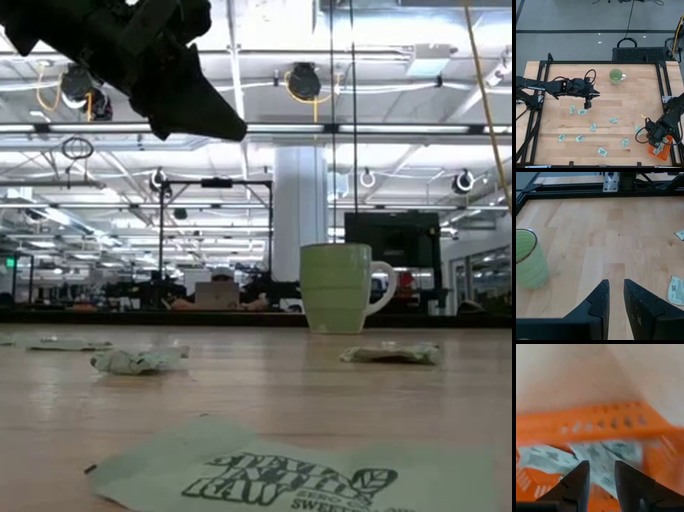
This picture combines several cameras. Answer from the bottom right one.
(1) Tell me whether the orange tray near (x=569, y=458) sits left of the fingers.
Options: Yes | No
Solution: Yes
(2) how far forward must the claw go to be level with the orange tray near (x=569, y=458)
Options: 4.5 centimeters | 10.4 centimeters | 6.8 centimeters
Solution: 4.5 centimeters
